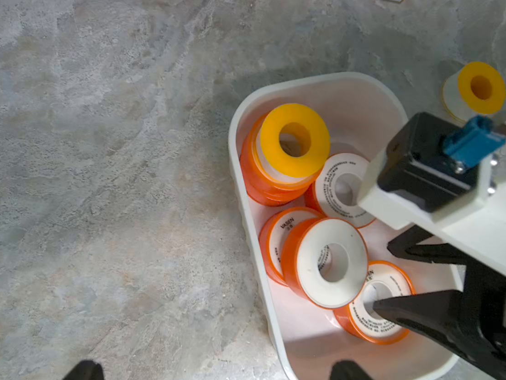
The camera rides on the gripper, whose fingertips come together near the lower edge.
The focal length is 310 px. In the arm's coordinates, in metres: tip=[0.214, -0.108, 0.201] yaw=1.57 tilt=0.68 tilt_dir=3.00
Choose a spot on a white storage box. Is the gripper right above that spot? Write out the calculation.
White storage box: at (357, 106)
Going straight down, the gripper lands at: (193, 300)
Error right in the image ≈ 0.159 m
Error up in the image ≈ 0.173 m
Image right, in the arm's axes = (cos(yaw), sin(yaw)) = (cos(1.57), sin(1.57)) = (0.001, 1.000)
Image up, in the arm's axes = (-sin(yaw), cos(yaw)) = (-1.000, 0.001)
Move = error right × image right + error up × image up = 0.159 × (0.001, 1.000) + 0.173 × (-1.000, 0.001) = (-0.173, 0.159) m
Target = tip + move = (0.214, -0.108) + (-0.173, 0.159) = (0.041, 0.051) m
Distance to move = √((-0.173)² + 0.159²) = 0.235 m
Lined up (within 0.02 m)? 0.235 ≥ 0.02, so no
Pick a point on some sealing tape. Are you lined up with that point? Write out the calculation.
Sealing tape: at (330, 196)
Going straight down, the gripper lands at: (193, 300)
Error right in the image ≈ 0.125 m
Error up in the image ≈ 0.088 m
Image right, in the arm's axes = (cos(yaw), sin(yaw)) = (cos(1.57), sin(1.57)) = (0.001, 1.000)
Image up, in the arm's axes = (-sin(yaw), cos(yaw)) = (-1.000, 0.001)
Move = error right × image right + error up × image up = 0.125 × (0.001, 1.000) + 0.088 × (-1.000, 0.001) = (-0.088, 0.125) m
Target = tip + move = (0.214, -0.108) + (-0.088, 0.125) = (0.126, 0.017) m
Distance to move = √((-0.088)² + 0.125²) = 0.153 m
Lined up (within 0.02 m)? 0.153 ≥ 0.02, so no
